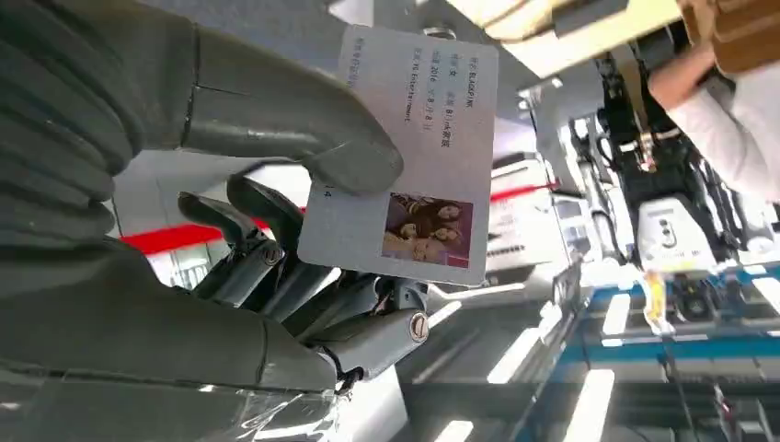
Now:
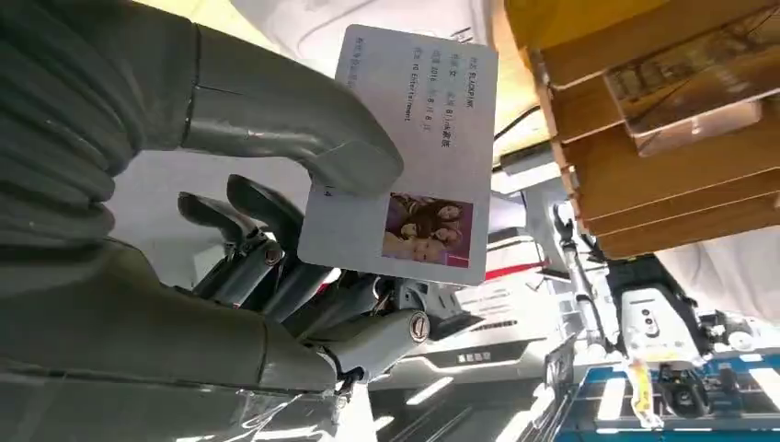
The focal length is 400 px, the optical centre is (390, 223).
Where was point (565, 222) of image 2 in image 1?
[581, 137]
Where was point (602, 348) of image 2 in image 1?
[615, 262]
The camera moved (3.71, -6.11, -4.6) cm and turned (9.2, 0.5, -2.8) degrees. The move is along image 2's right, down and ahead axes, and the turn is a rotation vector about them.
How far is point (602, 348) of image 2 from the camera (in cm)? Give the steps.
In image 1: (615, 262)
Lens distortion: small
With the camera's turn undone = (615, 262) rotated by (-9.2, -0.5, 2.8) degrees = (614, 339)
Disparity in x = 614 − 602 = 12 px
Pixels from centre = 614 − 390 = 224 px
Depth = (focal length × move right − pixels from centre × move ahead) ÷ disparity = (400 × 3.71 − 224 × (-4.6)) ÷ 12 = (1484 − (-1030.4)) ÷ 12 = 2514.4 ÷ 12 = 209.5 cm
